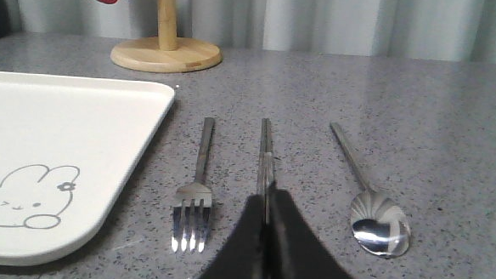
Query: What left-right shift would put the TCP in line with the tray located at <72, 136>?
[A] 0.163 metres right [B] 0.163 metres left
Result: [B] 0.163 metres left
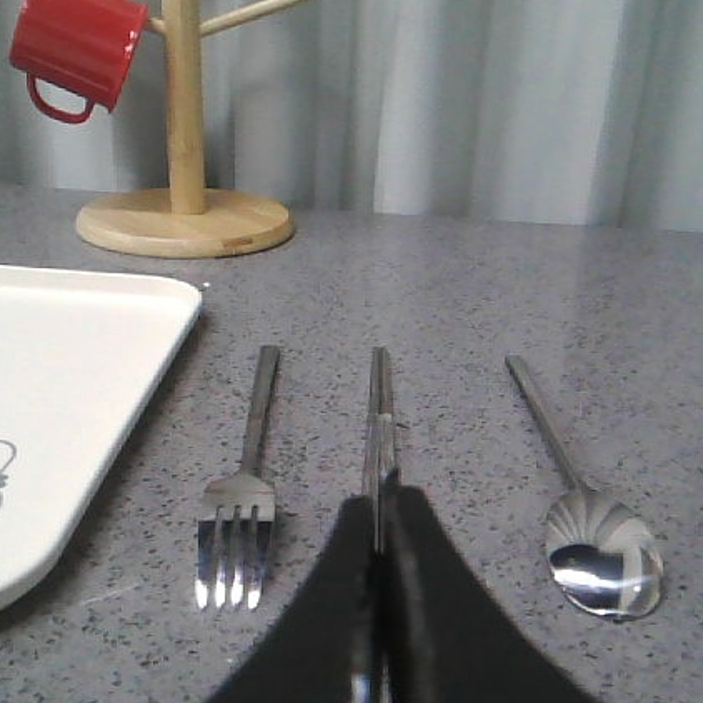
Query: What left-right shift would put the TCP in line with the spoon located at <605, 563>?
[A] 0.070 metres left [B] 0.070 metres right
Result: [B] 0.070 metres right
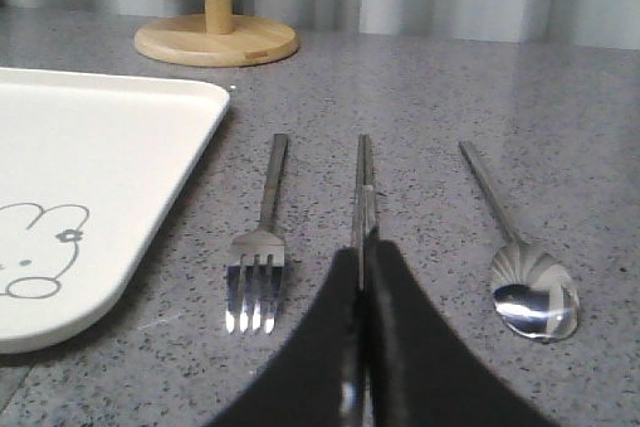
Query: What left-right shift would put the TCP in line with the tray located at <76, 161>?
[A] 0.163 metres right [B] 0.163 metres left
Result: [B] 0.163 metres left
